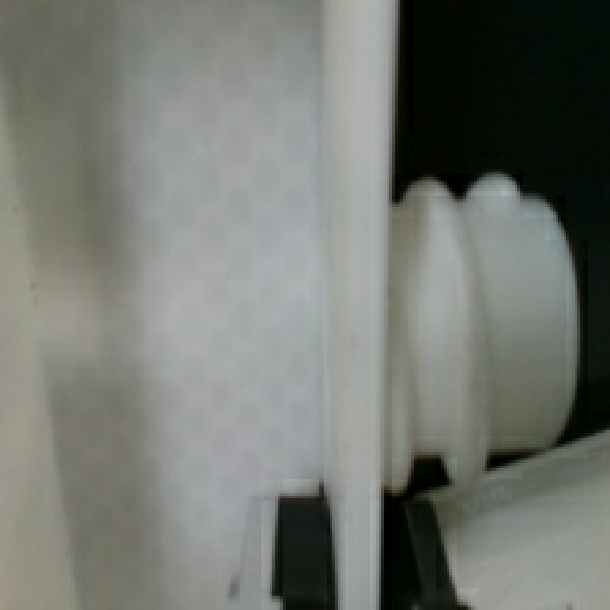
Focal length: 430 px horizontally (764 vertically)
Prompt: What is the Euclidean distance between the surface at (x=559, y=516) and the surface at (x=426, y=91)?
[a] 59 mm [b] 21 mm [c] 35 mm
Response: [a] 59 mm

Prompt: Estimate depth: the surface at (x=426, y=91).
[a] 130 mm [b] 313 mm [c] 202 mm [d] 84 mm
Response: [d] 84 mm

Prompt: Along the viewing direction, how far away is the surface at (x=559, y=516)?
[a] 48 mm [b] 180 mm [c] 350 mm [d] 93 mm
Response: [d] 93 mm

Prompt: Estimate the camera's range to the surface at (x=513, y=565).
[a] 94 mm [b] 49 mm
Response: [a] 94 mm

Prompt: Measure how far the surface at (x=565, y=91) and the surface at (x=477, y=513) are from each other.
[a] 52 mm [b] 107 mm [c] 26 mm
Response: [a] 52 mm

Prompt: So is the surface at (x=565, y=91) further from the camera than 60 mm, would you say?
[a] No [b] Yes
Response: [b] Yes

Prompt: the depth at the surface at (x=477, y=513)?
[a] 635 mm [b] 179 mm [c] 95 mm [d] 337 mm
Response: [c] 95 mm

